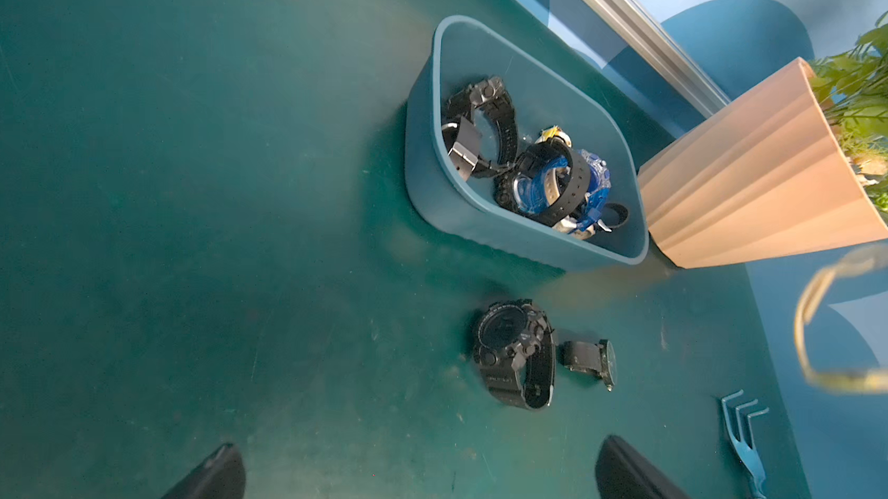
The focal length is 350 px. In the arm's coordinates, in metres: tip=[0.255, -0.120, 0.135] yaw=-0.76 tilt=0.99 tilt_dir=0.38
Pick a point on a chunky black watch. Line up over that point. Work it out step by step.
Chunky black watch: pixel (515, 344)
Going straight down, the gripper lands at: (298, 411)
Offset right in the picture ≈ 0.123 m
Offset up in the picture ≈ 0.036 m
Picture right, in the arm's axes = (cos(yaw), sin(yaw)) = (cos(-0.76), sin(-0.76)) = (0.725, -0.689)
Picture up, in the arm's axes = (-sin(yaw), cos(yaw)) = (0.689, 0.725)
Move = offset right · picture right + offset up · picture up = 0.123 · (0.725, -0.689) + 0.036 · (0.689, 0.725) = (0.114, -0.059) m
Goal = tip + move = (0.255, -0.120) + (0.114, -0.059) = (0.369, -0.179) m
Distance to move = √(0.114² + (-0.059)²) = 0.128 m
Already lined up (within 0.02 m)? 0.128 ≥ 0.02, so no
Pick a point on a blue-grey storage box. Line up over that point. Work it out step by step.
Blue-grey storage box: pixel (473, 54)
Going straight down, the gripper lands at: (298, 411)
Offset right in the picture ≈ 0.097 m
Offset up in the picture ≈ 0.251 m
Picture right, in the arm's axes = (cos(yaw), sin(yaw)) = (cos(-0.76), sin(-0.76)) = (0.725, -0.689)
Picture up, in the arm's axes = (-sin(yaw), cos(yaw)) = (0.689, 0.725)
Move = offset right · picture right + offset up · picture up = 0.097 · (0.725, -0.689) + 0.251 · (0.689, 0.725) = (0.243, 0.115) m
Goal = tip + move = (0.255, -0.120) + (0.243, 0.115) = (0.498, -0.005) m
Distance to move = √(0.243² + 0.115²) = 0.269 m
Already lined up (within 0.02 m)? 0.269 ≥ 0.02, so no
